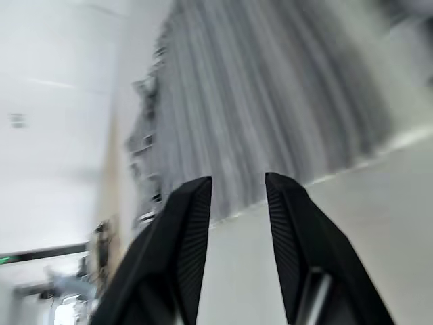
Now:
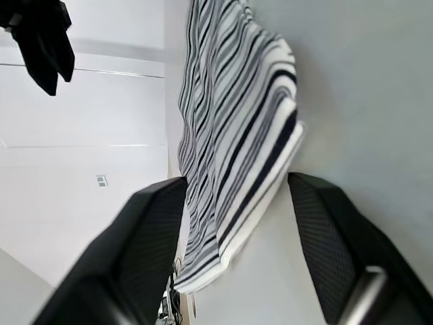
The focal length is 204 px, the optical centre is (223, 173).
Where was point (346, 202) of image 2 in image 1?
on the gripper
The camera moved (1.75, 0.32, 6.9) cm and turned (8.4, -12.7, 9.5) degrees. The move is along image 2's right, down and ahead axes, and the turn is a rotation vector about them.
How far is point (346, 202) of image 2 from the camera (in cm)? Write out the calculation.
Same point in image 1: it moves with the camera, so can't triangulate
Depth ≈ 6.7 cm
